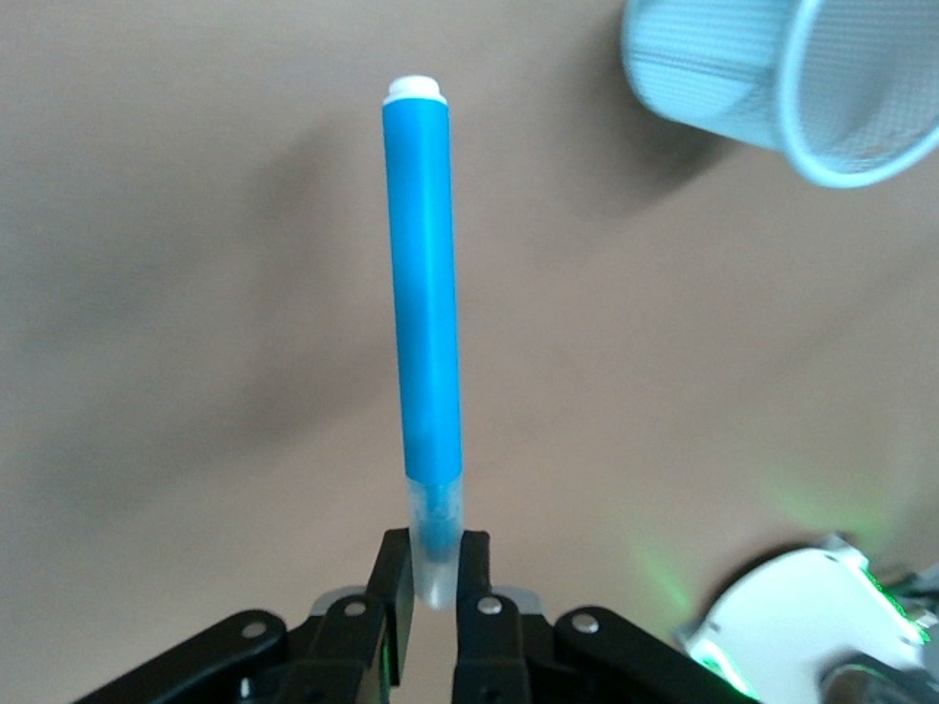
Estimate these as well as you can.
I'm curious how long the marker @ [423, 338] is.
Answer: The span of the marker @ [423, 338] along its longest direction is 13.0 cm.
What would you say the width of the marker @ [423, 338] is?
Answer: A grasp on the marker @ [423, 338] requires a jaw opening of about 1.4 cm.
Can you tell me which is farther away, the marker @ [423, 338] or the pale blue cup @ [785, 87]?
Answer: As for the marker @ [423, 338] and the pale blue cup @ [785, 87], the farther away is the pale blue cup.
